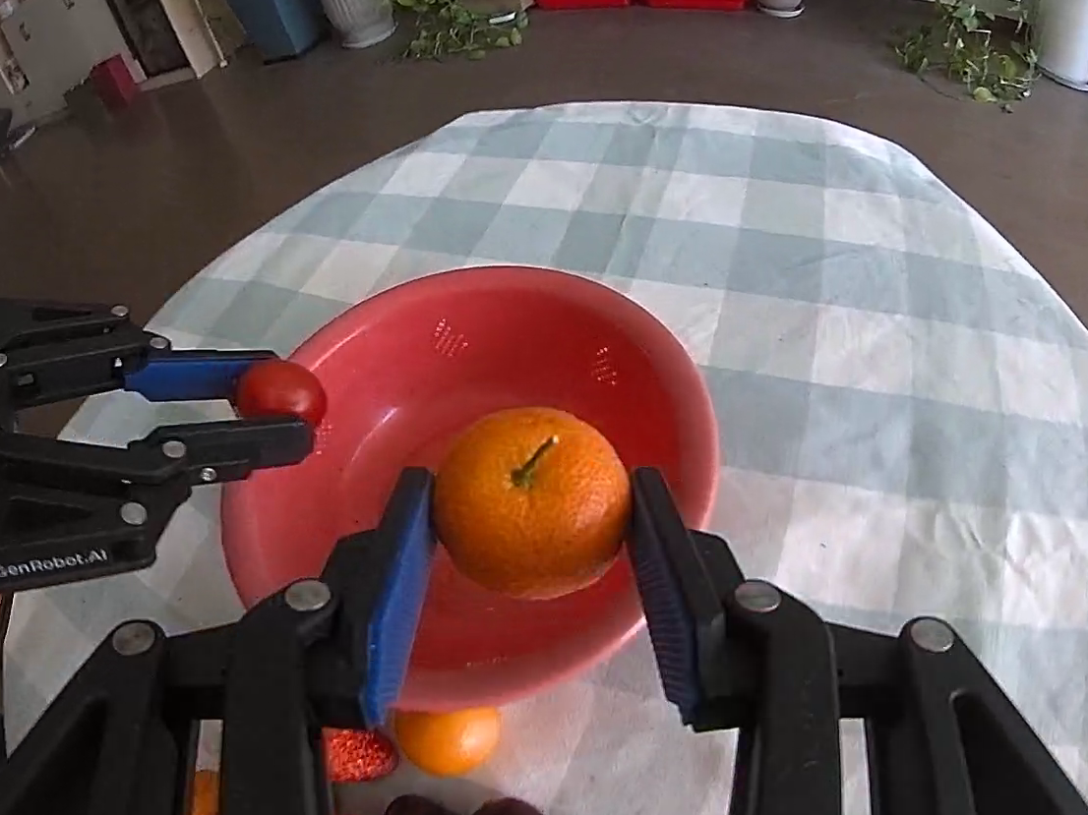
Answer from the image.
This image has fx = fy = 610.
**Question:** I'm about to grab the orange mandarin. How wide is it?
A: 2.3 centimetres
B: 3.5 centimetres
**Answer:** B

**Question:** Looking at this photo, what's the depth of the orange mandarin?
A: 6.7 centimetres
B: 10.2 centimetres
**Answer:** B

